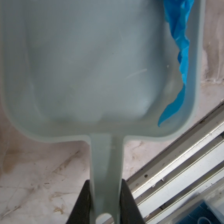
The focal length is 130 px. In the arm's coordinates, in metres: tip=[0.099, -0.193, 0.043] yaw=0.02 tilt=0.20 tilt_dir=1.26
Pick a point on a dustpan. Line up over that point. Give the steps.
Dustpan: pixel (81, 61)
Going straight down, the gripper lands at: (102, 190)
Offset right in the picture ≈ -0.014 m
Offset up in the picture ≈ 0.083 m
Picture right, in the arm's axes = (cos(yaw), sin(yaw)) = (cos(0.02), sin(0.02)) = (1.000, 0.020)
Picture up, in the arm's axes = (-sin(yaw), cos(yaw)) = (-0.020, 1.000)
Move = offset right · picture right + offset up · picture up = -0.014 · (1.000, 0.020) + 0.083 · (-0.020, 1.000) = (-0.016, 0.083) m
Goal = tip + move = (0.099, -0.193) + (-0.016, 0.083) = (0.083, -0.110) m
Distance to move = √((-0.016)² + 0.083²) = 0.085 m
Lined up before the move (within 0.02 m)? 0.085 ≥ 0.02, so no
